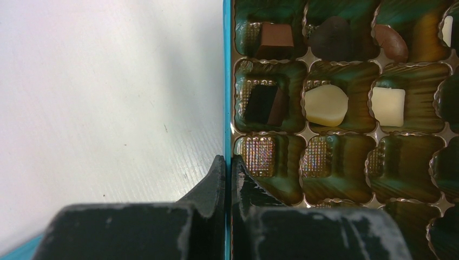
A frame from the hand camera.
The chocolate at pixel (267, 108) sits 0.188 m from the camera.
In reality, the chocolate at pixel (267, 108) is 0.033 m wide.
